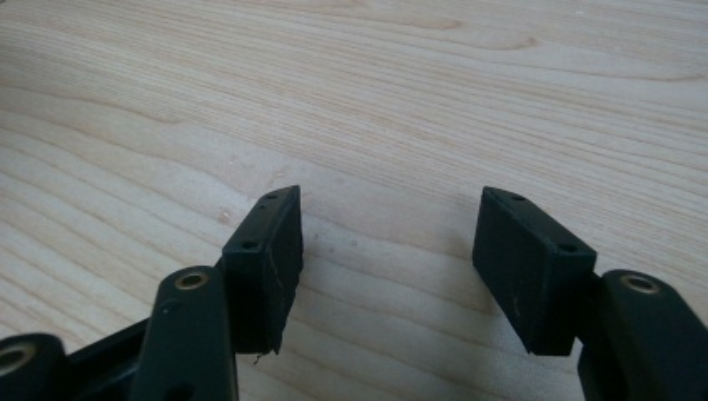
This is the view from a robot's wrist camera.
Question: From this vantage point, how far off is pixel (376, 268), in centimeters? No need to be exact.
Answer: 11 centimeters.

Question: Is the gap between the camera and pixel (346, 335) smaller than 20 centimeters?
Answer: Yes.

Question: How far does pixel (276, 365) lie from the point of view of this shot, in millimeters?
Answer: 96 millimeters.

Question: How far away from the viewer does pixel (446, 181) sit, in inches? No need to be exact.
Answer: 5 inches.

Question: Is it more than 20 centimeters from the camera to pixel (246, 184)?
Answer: No.

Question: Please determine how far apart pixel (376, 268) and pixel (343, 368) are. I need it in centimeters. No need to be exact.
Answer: 3 centimeters.

